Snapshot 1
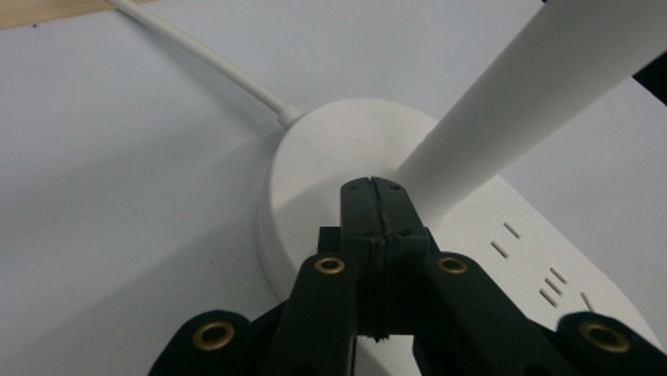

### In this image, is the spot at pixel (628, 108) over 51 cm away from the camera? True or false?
false

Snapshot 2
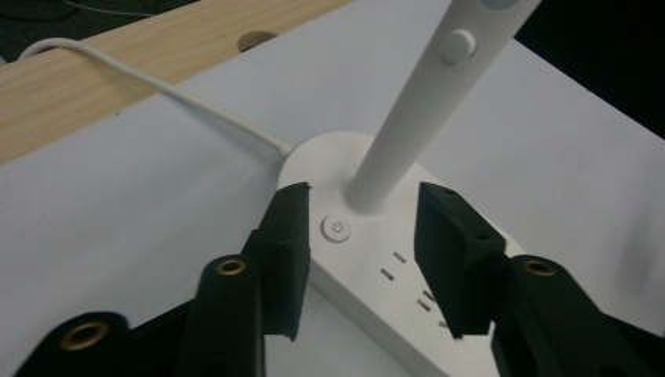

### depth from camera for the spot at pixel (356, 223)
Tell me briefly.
Approximately 19.0 cm.

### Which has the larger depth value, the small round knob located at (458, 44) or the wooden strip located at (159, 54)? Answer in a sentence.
The wooden strip is deeper.

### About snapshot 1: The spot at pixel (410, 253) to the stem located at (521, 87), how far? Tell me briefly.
Roughly 4.2 cm.

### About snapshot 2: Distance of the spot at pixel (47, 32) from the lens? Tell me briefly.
About 111.5 cm from the camera.

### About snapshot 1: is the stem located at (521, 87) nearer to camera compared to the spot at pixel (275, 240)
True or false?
true

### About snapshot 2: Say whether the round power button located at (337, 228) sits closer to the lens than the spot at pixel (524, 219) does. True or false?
true

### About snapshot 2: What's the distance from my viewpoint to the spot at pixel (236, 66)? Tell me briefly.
Around 26.8 cm.

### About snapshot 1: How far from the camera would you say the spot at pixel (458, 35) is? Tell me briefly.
About 26.2 cm.

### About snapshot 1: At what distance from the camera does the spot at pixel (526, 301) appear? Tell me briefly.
12.6 cm from the camera.

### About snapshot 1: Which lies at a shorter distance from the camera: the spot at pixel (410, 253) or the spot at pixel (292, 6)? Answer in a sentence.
It looks like the spot at pixel (410, 253) is nearer.

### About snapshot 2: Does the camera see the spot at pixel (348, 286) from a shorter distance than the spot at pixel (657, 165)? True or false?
true

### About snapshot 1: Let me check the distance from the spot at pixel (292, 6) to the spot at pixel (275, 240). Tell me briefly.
Best guess: 16.3 cm.

